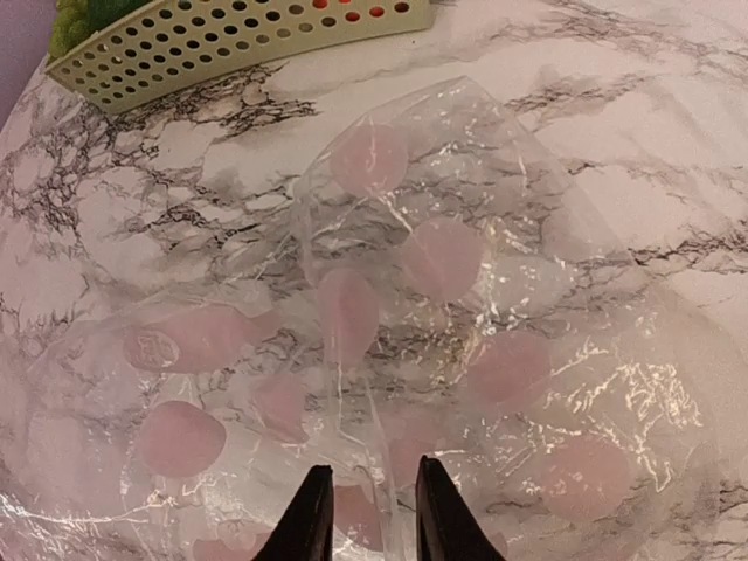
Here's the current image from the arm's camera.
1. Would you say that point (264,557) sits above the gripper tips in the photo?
no
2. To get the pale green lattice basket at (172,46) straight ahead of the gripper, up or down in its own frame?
up
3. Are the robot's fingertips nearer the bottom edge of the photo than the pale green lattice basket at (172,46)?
yes
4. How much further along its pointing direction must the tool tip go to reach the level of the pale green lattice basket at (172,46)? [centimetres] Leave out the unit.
19.8
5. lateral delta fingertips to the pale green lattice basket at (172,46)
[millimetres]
left by 128
